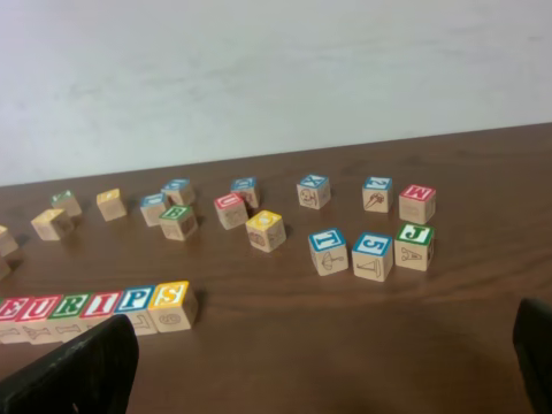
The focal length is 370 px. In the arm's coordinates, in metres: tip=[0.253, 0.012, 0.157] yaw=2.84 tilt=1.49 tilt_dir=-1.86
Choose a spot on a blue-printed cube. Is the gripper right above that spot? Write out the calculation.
Blue-printed cube: pixel (373, 246)
Going straight down, the gripper lands: below the picture
Offset right in the picture ≈ 0.035 m
Offset up in the picture ≈ 0.211 m
Picture right, in the arm's axes = (cos(yaw), sin(yaw)) = (cos(2.84), sin(2.84)) = (-0.955, 0.297)
Picture up, in the arm's axes = (-sin(yaw), cos(yaw)) = (-0.297, -0.955)
Move = offset right × picture right + offset up × picture up = 0.035 × (-0.955, 0.297) + 0.211 × (-0.297, -0.955) = (-0.096, -0.191) m
Target = tip + move = (0.253, 0.012) + (-0.096, -0.191) = (0.157, -0.179) m
Distance to move = √((-0.096)² + (-0.191)²) = 0.214 m
Lined up (within 0.02 m)? 0.214 ≥ 0.02, so no
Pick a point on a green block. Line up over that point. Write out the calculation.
Green block: pixel (414, 234)
Going straight down, the gripper lands: below the picture
Offset right in the picture ≈ 0.075 m
Offset up in the picture ≈ 0.221 m
Picture right, in the arm's axes = (cos(yaw), sin(yaw)) = (cos(2.84), sin(2.84)) = (-0.955, 0.297)
Picture up, in the arm's axes = (-sin(yaw), cos(yaw)) = (-0.297, -0.955)
Move = offset right × picture right + offset up × picture up = 0.075 × (-0.955, 0.297) + 0.221 × (-0.297, -0.955) = (-0.137, -0.189) m
Target = tip + move = (0.253, 0.012) + (-0.137, -0.189) = (0.116, -0.177) m
Distance to move = √((-0.137)² + (-0.189)²) = 0.233 m
Lined up before the move (within 0.02 m)? 0.233 ≥ 0.02, so no
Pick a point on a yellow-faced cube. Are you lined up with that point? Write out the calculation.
Yellow-faced cube: pixel (266, 229)
Going straight down, the gripper lands: below the picture
Offset right in the picture ≈ -0.069 m
Offset up in the picture ≈ 0.259 m
Picture right, in the arm's axes = (cos(yaw), sin(yaw)) = (cos(2.84), sin(2.84)) = (-0.955, 0.297)
Picture up, in the arm's axes = (-sin(yaw), cos(yaw)) = (-0.297, -0.955)
Move = offset right × picture right + offset up × picture up = -0.069 × (-0.955, 0.297) + 0.259 × (-0.297, -0.955) = (-0.011, -0.268) m
Target = tip + move = (0.253, 0.012) + (-0.011, -0.268) = (0.242, -0.256) m
Distance to move = √((-0.011)² + (-0.268)²) = 0.268 m
Lined up (within 0.02 m)? 0.268 ≥ 0.02, so no
